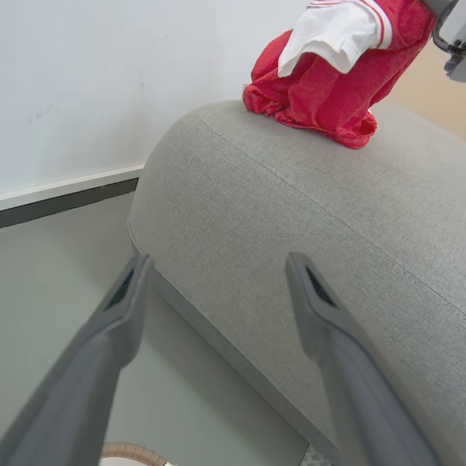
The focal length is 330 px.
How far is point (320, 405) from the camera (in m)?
0.39
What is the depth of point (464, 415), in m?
0.30
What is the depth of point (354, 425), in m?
0.06
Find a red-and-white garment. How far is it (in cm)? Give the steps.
Pixel: (326, 80)
Edges: (300, 17), (400, 76)
Size in pixels = sqrt((400 - 300)^2 + (76 - 17)^2) = 116 px
Physical size: about 13.8 cm
Depth = focal length * physical size / size in pixels = 330 * 13.8 / 116 = 39.3 cm
